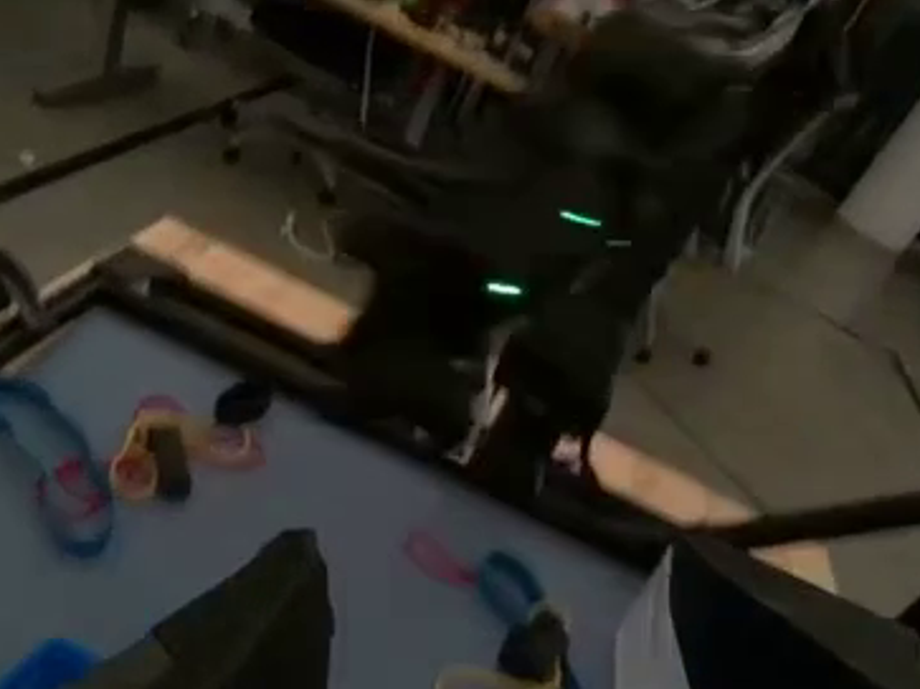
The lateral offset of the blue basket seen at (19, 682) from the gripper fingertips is 0.193 m left.
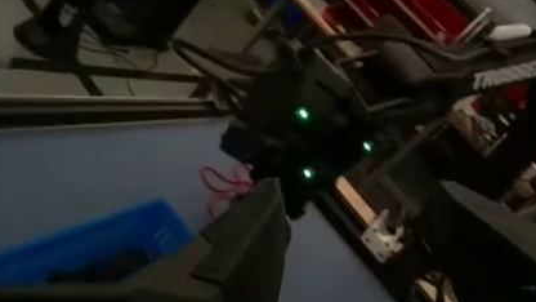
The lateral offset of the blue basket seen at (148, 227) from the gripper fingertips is 0.154 m left.
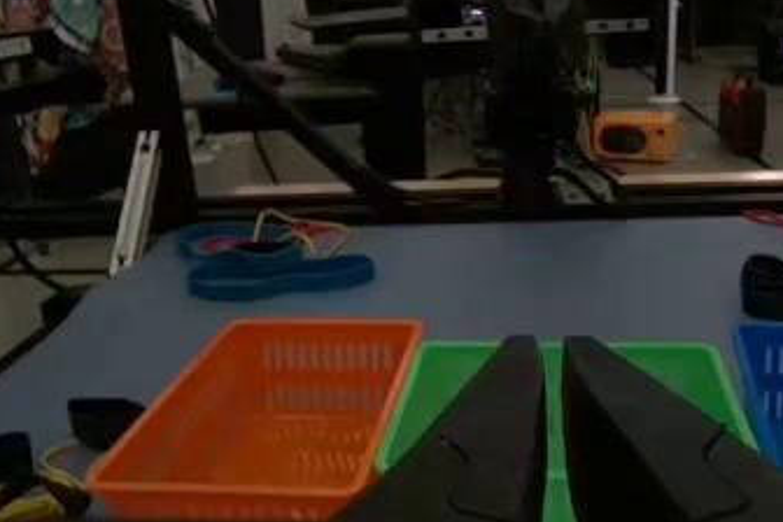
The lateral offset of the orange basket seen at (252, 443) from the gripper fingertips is 0.137 m left.
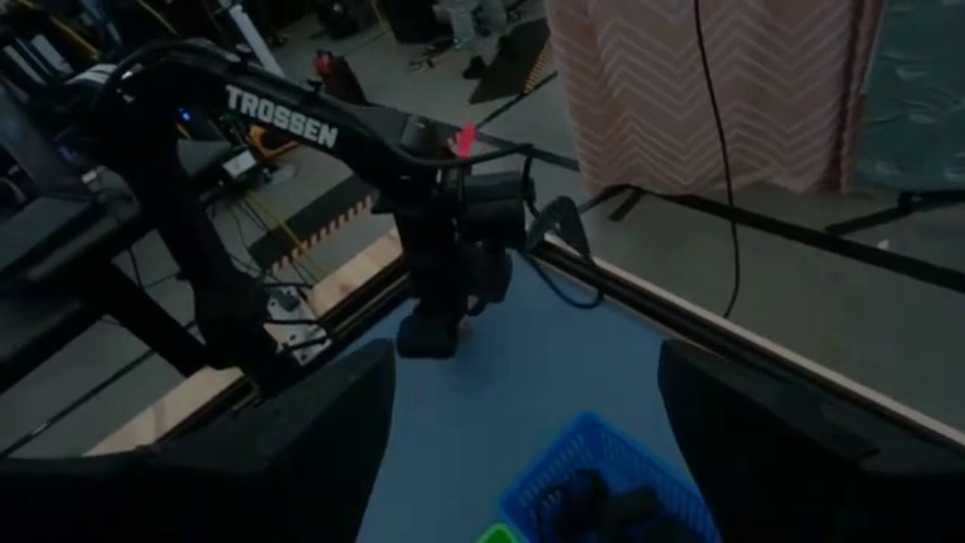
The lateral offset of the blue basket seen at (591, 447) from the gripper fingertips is 0.079 m right.
